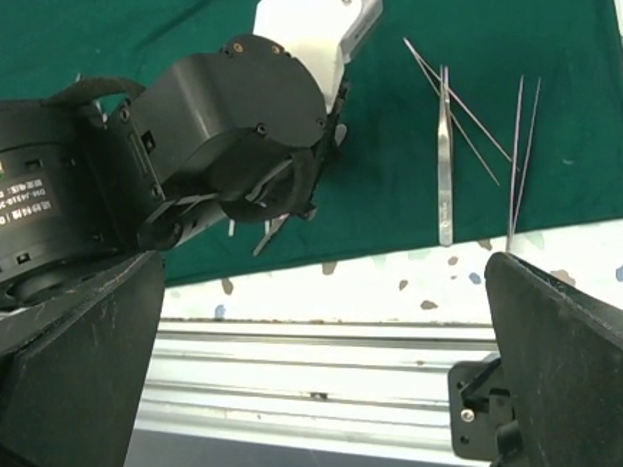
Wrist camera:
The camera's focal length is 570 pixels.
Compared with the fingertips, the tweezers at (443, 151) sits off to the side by 0.085 meters right.
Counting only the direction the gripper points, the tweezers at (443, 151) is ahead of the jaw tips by 0.213 meters.
